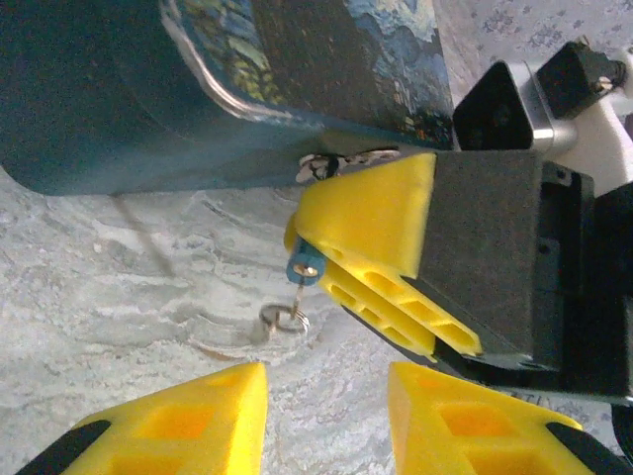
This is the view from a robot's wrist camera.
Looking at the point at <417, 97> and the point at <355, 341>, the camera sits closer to the point at <417, 97>.
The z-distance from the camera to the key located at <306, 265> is 11.7 centimeters.
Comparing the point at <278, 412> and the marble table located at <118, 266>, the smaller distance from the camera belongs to the marble table located at <118, 266>.
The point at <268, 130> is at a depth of 7.8 centimeters.
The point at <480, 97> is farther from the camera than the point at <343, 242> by 6.7 centimeters.
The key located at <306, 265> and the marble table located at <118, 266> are 6.1 centimeters apart.
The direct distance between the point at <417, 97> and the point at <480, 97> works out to 4.5 centimeters.
